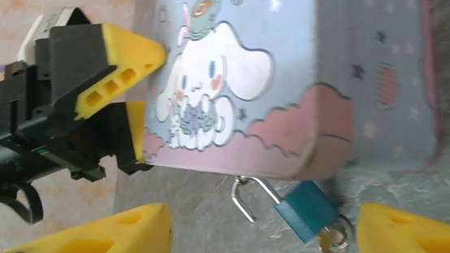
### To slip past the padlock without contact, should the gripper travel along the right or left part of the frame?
left

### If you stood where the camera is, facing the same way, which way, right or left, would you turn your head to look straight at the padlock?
right

